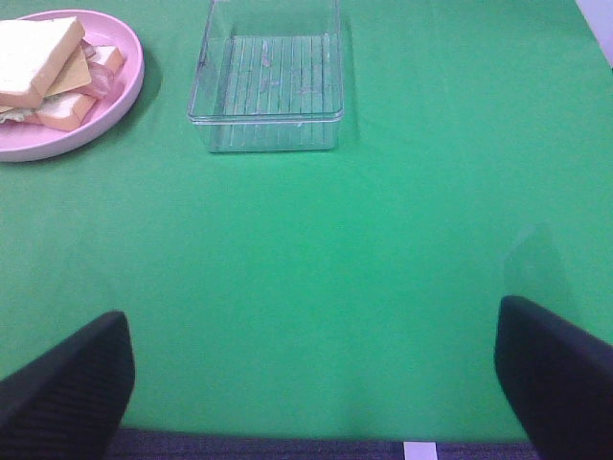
claw tip to the plate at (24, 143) distance	0.428 metres
